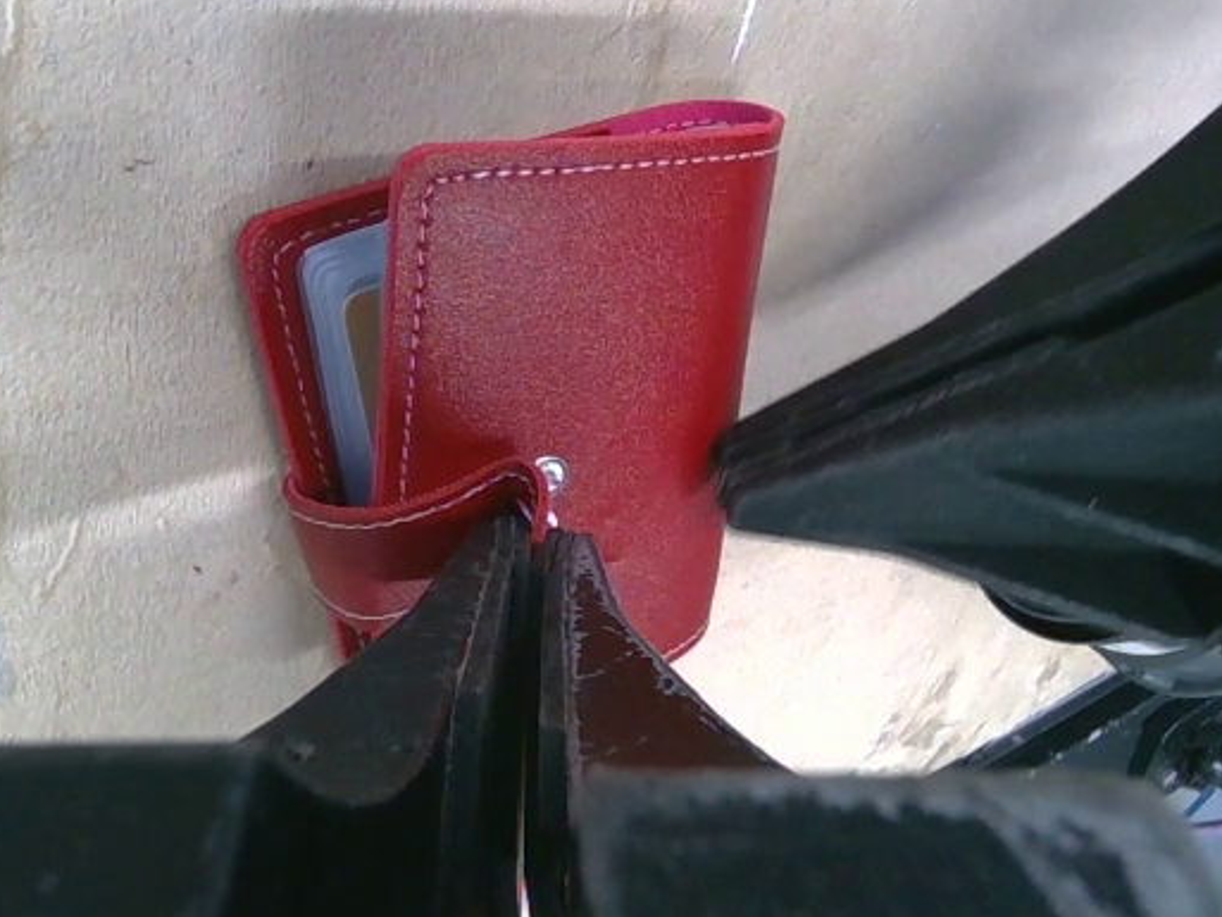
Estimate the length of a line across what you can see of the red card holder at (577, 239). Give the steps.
Real size: about 7.3 cm
Opposite edges: (267, 376), (738, 380)
Apparent size = sqrt((738 - 267)^2 + (380 - 376)^2) = 471 px
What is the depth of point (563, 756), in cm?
7.0
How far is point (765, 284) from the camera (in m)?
0.196
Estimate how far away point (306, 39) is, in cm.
12.9
